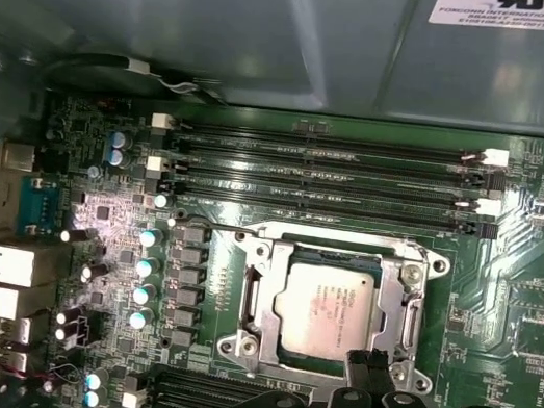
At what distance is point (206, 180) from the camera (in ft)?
0.667

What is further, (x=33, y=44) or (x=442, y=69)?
(x=33, y=44)

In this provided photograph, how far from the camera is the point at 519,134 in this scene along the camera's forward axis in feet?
0.588

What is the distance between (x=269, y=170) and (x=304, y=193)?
0.065ft

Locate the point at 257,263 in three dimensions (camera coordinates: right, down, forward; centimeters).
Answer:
(-0.7, 2.8, 19.7)

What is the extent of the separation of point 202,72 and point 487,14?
0.115 meters

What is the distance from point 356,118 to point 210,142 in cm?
7.1

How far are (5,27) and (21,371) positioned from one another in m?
0.161

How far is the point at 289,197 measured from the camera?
0.196 m

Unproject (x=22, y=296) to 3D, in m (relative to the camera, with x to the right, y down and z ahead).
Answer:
(-0.119, 0.044, 0.195)

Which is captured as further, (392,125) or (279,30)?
(392,125)

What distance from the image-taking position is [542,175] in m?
0.178

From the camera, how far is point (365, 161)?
19.0 centimetres

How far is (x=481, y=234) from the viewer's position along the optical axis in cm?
16.5

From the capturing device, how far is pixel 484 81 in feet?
0.408

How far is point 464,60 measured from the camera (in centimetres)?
11.0

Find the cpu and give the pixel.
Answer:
(326, 305)

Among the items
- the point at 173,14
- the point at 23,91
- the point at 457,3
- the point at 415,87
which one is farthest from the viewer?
the point at 23,91
